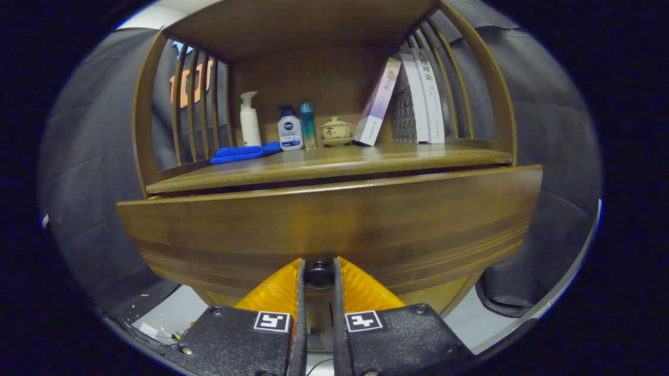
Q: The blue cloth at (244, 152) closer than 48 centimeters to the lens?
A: yes
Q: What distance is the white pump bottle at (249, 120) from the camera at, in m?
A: Approximately 0.411 meters.
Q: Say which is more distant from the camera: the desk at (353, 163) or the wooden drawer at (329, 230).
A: The desk, I'd say.
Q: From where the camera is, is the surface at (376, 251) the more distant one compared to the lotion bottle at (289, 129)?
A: no
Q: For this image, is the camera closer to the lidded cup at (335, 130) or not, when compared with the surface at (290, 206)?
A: no
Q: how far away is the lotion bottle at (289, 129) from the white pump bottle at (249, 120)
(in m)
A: About 0.109 meters, straight-line.
